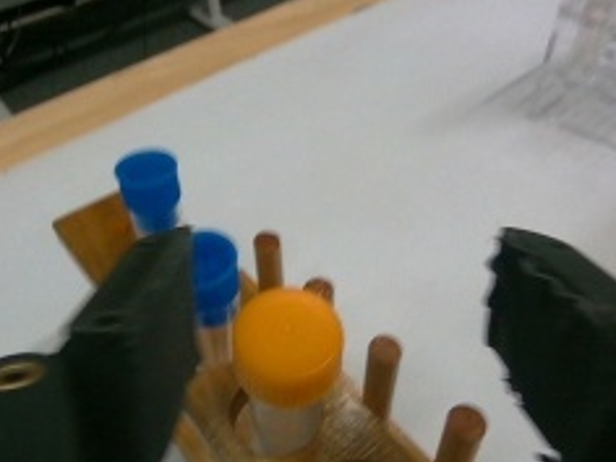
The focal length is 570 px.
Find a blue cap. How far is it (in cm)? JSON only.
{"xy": [212, 246], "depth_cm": 11.7}
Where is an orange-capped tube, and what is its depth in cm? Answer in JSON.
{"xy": [285, 340], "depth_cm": 10.3}
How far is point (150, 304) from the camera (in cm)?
7.6
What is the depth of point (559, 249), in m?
0.09
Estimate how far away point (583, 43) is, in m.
0.32
